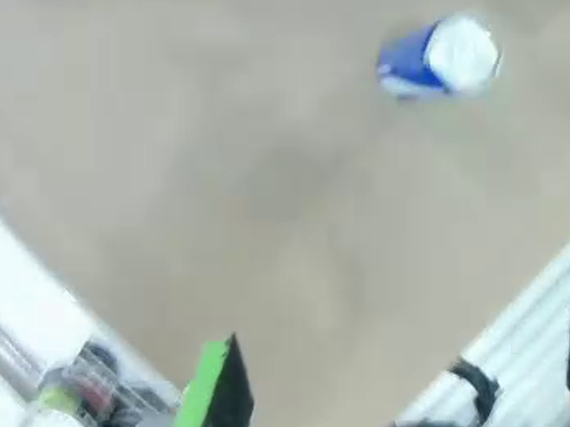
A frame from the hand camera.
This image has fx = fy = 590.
<question>Compute the depth of pixel (317, 414) in camera coordinates.
1: 512 mm
2: 930 mm</question>
<answer>1</answer>
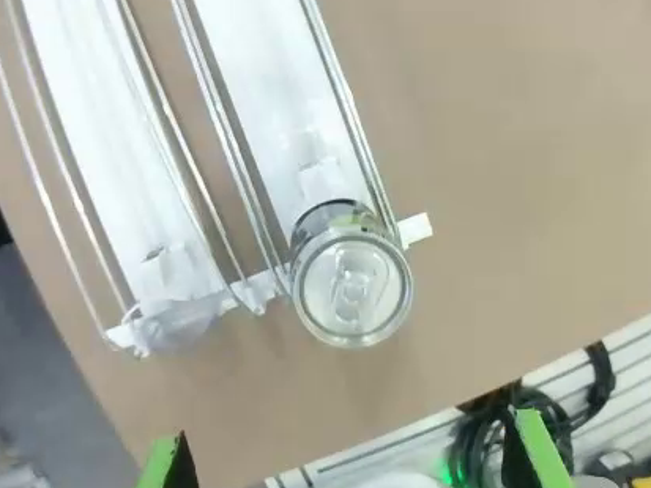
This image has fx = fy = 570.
<question>Compute the depth of pixel (22, 38) in camera coordinates.
1: 352 mm
2: 175 mm</question>
<answer>1</answer>
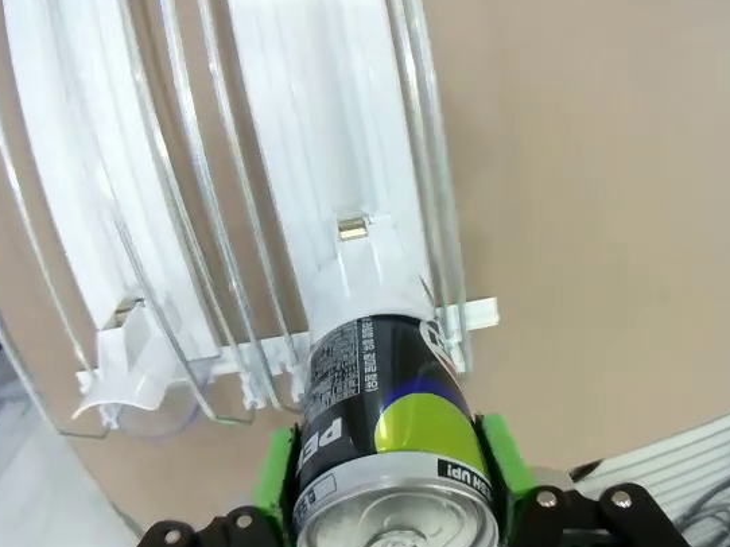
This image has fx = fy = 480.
<question>Compute the depth of pixel (314, 169) in camera coordinates.
1: 217 mm
2: 124 mm
3: 71 mm</question>
<answer>1</answer>
